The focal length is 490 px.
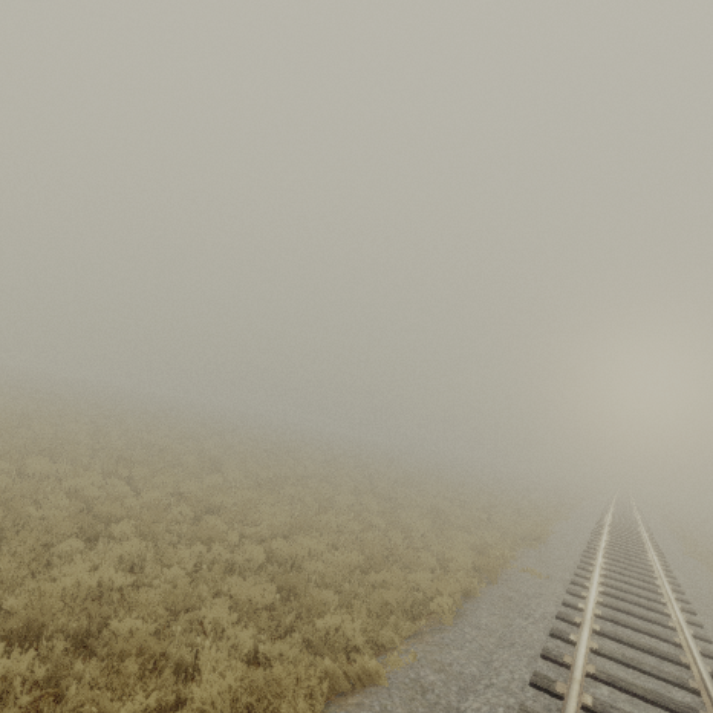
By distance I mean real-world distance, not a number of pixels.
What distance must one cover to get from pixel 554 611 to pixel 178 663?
7.10m

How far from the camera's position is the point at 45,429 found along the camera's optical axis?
16.5 metres

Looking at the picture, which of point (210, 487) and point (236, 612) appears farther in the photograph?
point (210, 487)

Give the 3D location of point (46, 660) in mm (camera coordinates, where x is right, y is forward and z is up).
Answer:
(-3281, 4661, -3234)

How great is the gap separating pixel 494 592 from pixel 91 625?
25.3 ft

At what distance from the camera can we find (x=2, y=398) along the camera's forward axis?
22547 mm

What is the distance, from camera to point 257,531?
34.9 feet

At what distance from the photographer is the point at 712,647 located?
9355 mm

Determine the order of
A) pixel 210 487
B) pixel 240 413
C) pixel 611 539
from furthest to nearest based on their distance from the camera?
pixel 240 413
pixel 611 539
pixel 210 487

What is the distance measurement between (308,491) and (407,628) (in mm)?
8873

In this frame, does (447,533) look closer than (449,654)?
No

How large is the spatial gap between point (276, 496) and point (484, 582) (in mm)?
6419

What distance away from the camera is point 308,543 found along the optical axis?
1029cm

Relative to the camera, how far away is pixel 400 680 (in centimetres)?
563

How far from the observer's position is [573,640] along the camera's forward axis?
7.78m

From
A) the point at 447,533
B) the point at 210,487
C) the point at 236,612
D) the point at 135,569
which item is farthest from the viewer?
the point at 447,533

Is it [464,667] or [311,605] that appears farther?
[311,605]

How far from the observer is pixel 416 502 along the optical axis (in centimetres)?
2007

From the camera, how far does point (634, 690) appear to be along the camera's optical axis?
6482 millimetres

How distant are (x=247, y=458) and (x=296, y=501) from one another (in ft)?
21.2

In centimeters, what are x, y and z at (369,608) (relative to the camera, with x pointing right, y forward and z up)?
(19, 809, -434)

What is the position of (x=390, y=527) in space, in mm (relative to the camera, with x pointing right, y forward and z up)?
(971, 14531, -5232)
